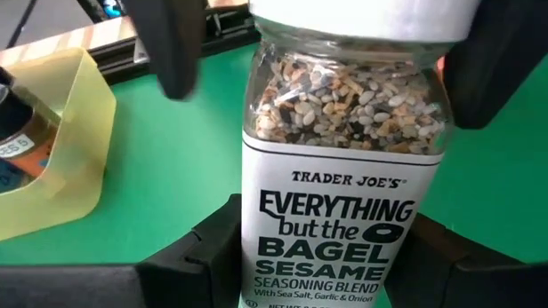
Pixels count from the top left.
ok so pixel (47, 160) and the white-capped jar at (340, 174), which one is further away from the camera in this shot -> Pixel (47, 160)
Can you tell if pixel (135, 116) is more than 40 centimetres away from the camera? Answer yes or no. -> No
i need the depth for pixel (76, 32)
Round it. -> 48 centimetres
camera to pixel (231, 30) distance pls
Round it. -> 38 centimetres
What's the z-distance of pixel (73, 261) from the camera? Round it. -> 24 centimetres
